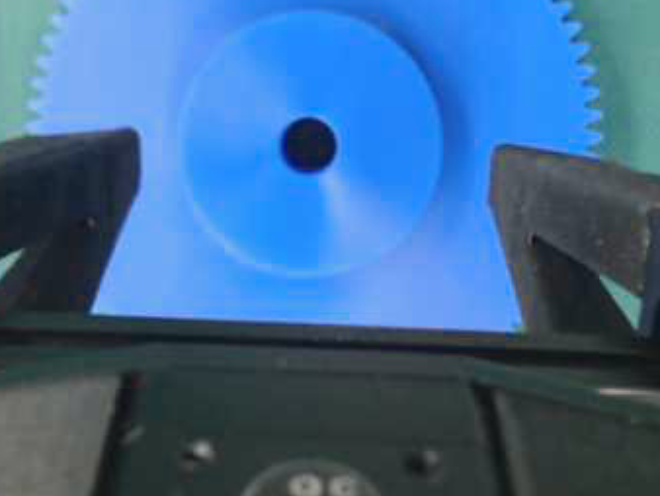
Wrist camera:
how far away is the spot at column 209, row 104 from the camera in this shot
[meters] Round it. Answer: 0.25 meters
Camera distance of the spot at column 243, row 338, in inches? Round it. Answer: 5 inches
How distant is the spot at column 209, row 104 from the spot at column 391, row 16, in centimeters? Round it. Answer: 4 centimeters
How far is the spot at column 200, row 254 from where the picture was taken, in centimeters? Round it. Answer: 26 centimeters
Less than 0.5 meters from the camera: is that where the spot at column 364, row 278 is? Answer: yes
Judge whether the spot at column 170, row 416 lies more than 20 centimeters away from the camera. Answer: no
